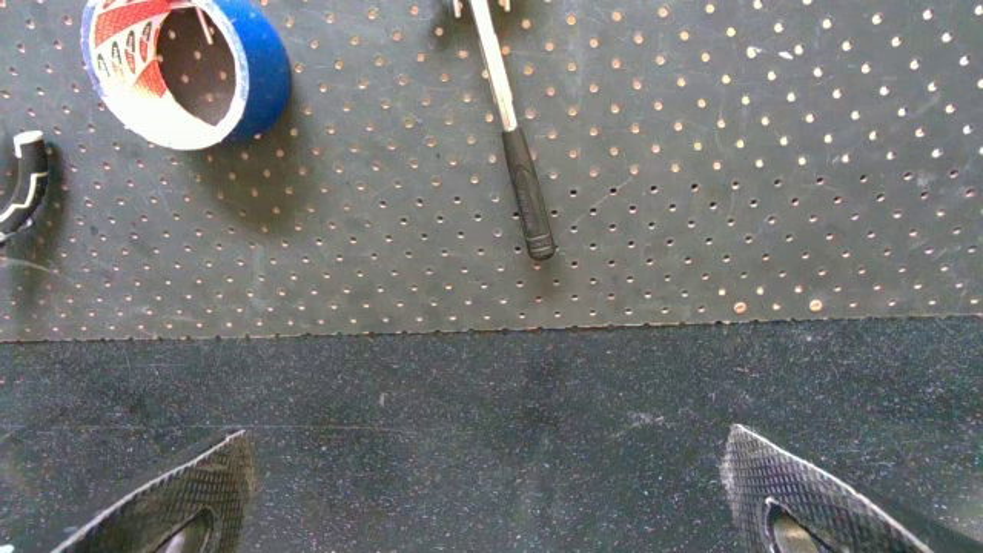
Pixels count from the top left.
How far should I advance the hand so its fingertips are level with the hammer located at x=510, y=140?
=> 0.217 meters.
